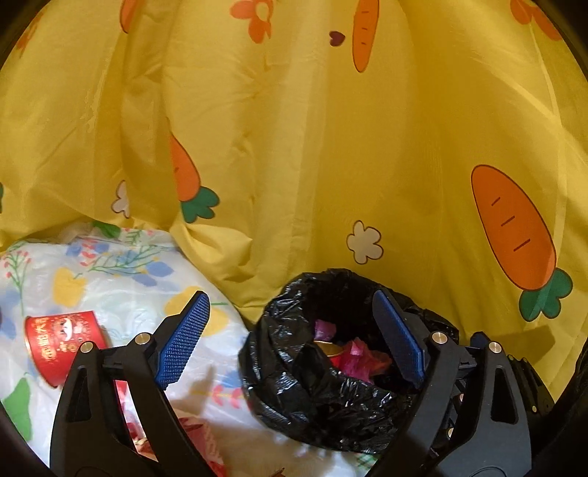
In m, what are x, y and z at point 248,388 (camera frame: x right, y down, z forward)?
(-0.037, 0.134, 0.158)

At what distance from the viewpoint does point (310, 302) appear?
0.265 metres

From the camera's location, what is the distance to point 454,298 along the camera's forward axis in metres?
0.242

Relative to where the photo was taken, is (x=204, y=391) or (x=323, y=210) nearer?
(x=204, y=391)

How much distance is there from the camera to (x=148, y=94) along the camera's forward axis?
24.3cm

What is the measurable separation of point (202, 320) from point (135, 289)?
0.194m

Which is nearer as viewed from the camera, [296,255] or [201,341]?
[201,341]

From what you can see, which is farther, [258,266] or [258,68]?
[258,266]

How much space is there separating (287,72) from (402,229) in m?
0.270

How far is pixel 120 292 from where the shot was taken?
209 millimetres

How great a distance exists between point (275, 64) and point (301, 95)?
0.201 feet

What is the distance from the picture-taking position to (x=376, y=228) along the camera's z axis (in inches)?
11.29

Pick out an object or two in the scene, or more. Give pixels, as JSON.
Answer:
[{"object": "red cup", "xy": [61, 349]}]

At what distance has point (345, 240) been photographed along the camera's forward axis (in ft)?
1.101

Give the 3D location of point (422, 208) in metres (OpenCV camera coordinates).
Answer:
(0.170, -0.033, 0.252)

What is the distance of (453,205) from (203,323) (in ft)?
0.933

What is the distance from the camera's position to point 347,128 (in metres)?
0.276

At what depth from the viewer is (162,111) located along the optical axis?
264mm
